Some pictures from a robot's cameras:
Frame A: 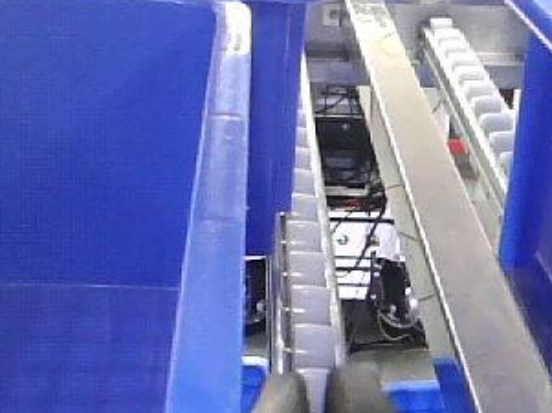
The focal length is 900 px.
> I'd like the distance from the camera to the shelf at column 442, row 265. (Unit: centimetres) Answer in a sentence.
The camera's distance to the shelf at column 442, row 265 comes out to 45.2 cm.
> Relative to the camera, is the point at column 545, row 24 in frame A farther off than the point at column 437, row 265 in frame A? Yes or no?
no
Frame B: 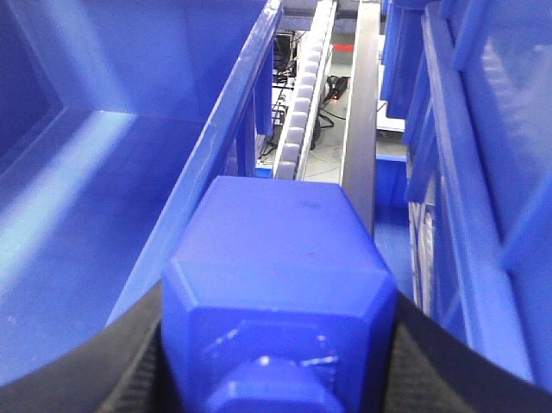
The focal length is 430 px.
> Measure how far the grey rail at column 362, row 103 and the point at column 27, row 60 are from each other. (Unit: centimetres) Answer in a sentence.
The distance of the grey rail at column 362, row 103 from the point at column 27, row 60 is about 44.2 cm.
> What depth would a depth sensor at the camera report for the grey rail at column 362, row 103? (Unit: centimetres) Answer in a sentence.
The grey rail at column 362, row 103 appears at a camera distance of 58.3 cm.
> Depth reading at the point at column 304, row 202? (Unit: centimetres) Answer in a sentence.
The depth of the point at column 304, row 202 is 12.7 cm.
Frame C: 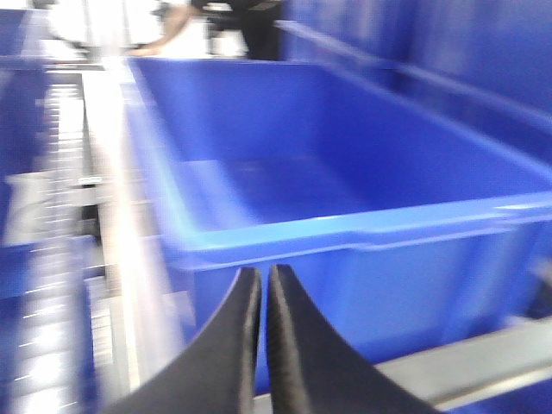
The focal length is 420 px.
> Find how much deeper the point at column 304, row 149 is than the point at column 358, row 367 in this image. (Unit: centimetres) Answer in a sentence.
The point at column 304, row 149 sits deeper in the scene than the point at column 358, row 367, by 70.9 cm.
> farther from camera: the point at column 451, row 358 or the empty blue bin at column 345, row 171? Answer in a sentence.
Checking the point at column 451, row 358 against the empty blue bin at column 345, row 171, the farther from the camera turns out to be the empty blue bin at column 345, row 171.
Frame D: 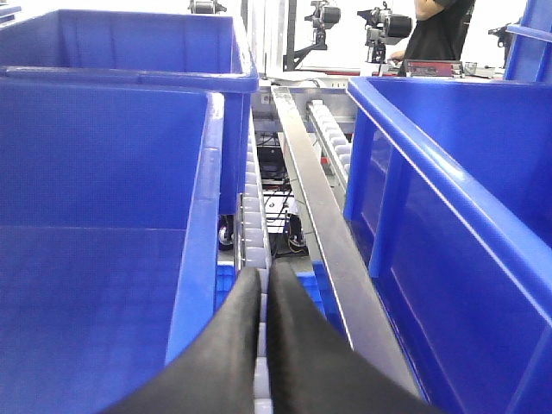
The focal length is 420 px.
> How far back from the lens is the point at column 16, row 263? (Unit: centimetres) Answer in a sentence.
The camera depth at the point at column 16, row 263 is 41.1 cm.
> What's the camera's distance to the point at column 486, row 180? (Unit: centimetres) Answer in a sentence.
The point at column 486, row 180 sits 51.3 cm from the camera.
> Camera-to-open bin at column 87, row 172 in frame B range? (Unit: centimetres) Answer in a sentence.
The camera's distance to the open bin at column 87, row 172 in frame B comes out to 51.0 cm.
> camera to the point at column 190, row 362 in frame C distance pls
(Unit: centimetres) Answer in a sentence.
The point at column 190, row 362 in frame C is at a depth of 7.0 cm.
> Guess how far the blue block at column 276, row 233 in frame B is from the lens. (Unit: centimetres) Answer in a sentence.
The z-distance from the camera to the blue block at column 276, row 233 in frame B is 10.2 cm.
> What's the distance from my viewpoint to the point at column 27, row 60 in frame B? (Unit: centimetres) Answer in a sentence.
The point at column 27, row 60 in frame B has a depth from the camera of 54.7 cm.
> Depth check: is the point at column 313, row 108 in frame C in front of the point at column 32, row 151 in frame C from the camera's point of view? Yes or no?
no
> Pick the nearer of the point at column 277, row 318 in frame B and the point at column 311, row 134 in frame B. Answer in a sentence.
Between the point at column 277, row 318 in frame B and the point at column 311, row 134 in frame B, the one that comes first in depth is the point at column 277, row 318 in frame B.
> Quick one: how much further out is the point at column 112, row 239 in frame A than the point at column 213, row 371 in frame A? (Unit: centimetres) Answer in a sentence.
Measured from the camera, the point at column 112, row 239 in frame A sits behind the point at column 213, row 371 in frame A by 28.5 cm.
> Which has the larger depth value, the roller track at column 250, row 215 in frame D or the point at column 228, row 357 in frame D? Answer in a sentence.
Between the roller track at column 250, row 215 in frame D and the point at column 228, row 357 in frame D, the more distant from the lens is the roller track at column 250, row 215 in frame D.
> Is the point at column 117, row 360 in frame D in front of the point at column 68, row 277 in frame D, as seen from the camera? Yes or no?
yes
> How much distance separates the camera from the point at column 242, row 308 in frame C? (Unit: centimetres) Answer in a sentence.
The camera depth at the point at column 242, row 308 in frame C is 9.0 cm.
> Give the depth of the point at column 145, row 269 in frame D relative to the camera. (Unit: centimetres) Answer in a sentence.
The camera depth at the point at column 145, row 269 in frame D is 41.4 cm.
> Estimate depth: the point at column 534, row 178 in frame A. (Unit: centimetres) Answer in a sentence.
From where the picture was taken, the point at column 534, row 178 in frame A is about 46.8 cm away.
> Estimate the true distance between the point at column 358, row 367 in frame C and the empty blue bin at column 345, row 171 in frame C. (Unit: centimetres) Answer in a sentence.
The actual distance between the point at column 358, row 367 in frame C and the empty blue bin at column 345, row 171 in frame C is close to 64.2 cm.
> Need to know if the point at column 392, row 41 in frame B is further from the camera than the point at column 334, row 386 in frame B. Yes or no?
yes
